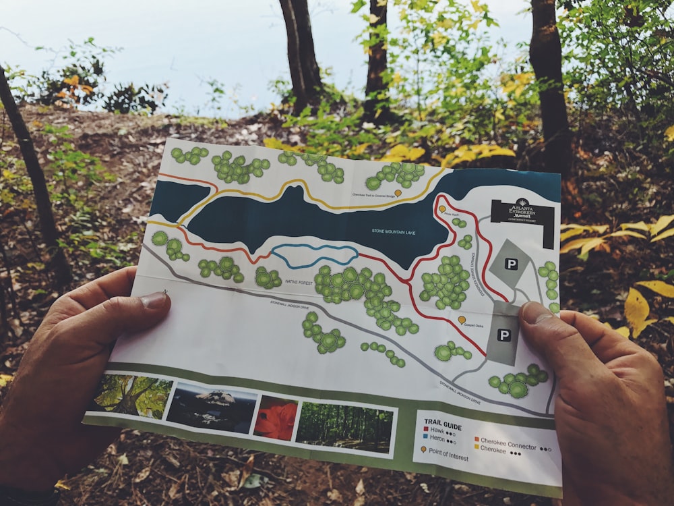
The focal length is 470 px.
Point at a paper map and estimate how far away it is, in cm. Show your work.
Location: (347, 314)
Edges: (135, 284), (549, 368)
Size in the image = √((549 − 135)² + (368 − 284)²) = 422 px
Physical size ≈ 27.0 cm
Depth = focal length × physical size / size in the image = 470 × 27.0 / 422 = 30.1 cm
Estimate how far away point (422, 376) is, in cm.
29.2
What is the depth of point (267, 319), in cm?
30.5
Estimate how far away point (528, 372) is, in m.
0.289
